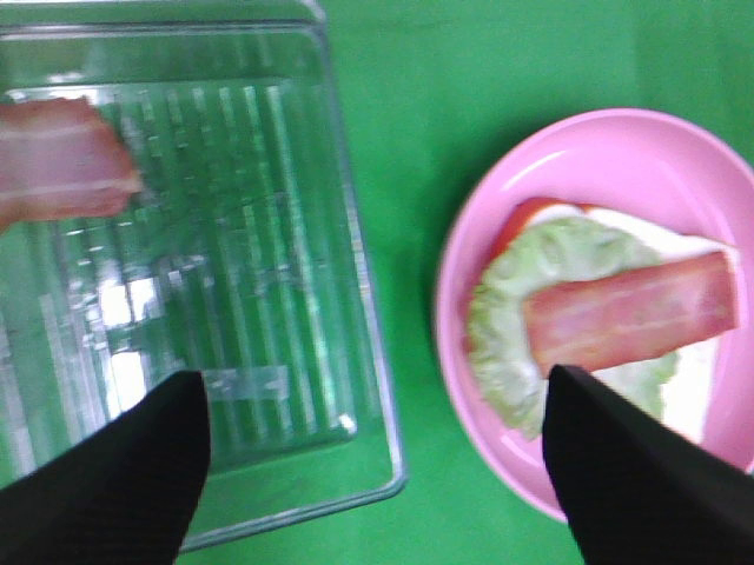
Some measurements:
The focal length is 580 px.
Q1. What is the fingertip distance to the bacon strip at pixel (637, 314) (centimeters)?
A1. 20.3

